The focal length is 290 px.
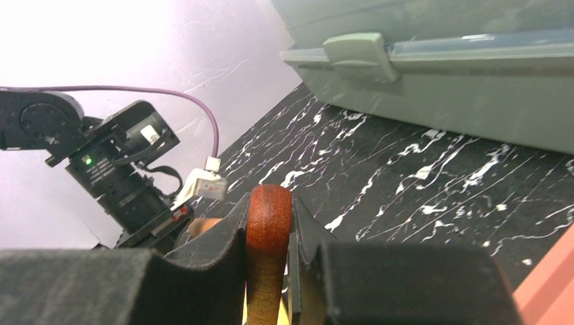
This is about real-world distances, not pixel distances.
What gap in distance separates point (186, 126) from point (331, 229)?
45.5 centimetres

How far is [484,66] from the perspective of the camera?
0.705 ft

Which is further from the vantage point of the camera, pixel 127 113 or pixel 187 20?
pixel 187 20

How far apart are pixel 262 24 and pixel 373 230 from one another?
1.777 feet

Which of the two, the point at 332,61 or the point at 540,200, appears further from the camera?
the point at 332,61

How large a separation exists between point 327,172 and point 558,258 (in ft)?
0.836

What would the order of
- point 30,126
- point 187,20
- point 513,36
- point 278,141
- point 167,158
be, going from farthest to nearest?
1. point 167,158
2. point 187,20
3. point 278,141
4. point 30,126
5. point 513,36

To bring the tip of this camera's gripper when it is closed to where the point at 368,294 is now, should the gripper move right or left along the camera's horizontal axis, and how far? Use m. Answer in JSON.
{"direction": "right", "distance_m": 0.016}

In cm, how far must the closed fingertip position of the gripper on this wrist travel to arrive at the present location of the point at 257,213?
5.5

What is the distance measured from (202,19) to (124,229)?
450mm

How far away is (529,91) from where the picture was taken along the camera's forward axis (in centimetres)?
20.8

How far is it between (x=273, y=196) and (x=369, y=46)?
23.6 centimetres

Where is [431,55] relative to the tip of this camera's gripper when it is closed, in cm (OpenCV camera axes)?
(12.8, -11.0, 9.3)

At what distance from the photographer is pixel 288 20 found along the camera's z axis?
1.424 feet

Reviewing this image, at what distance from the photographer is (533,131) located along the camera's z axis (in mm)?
237

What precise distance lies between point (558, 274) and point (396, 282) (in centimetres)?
20.1

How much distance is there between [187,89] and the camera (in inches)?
24.74

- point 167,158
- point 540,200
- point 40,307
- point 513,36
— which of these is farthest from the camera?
point 167,158

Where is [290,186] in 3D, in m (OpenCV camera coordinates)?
(0.004, 0.030, 0.418)

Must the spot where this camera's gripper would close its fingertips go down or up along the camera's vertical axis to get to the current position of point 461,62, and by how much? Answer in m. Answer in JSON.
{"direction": "up", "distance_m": 0.097}

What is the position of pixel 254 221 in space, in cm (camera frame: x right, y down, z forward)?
(-1.0, 1.8, 9.4)

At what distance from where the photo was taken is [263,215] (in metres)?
0.093

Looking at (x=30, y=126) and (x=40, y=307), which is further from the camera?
(x=30, y=126)

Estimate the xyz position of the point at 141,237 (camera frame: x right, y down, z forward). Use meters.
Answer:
(-0.174, 0.086, 0.347)

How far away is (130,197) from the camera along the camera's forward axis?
34.4cm

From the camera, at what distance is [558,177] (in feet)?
0.751

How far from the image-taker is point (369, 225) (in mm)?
297
